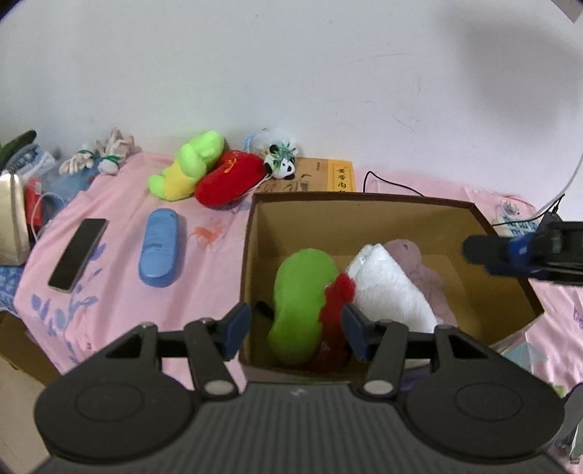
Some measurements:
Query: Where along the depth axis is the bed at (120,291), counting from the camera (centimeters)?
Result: Estimated at 33.2cm.
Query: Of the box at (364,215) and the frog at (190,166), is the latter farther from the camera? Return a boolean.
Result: True
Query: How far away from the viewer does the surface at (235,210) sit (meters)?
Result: Looks like 0.490m.
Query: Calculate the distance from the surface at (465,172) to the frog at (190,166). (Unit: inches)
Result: Just about 24.4in.
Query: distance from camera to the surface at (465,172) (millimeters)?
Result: I'd say 568mm.
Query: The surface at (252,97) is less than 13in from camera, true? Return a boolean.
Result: False
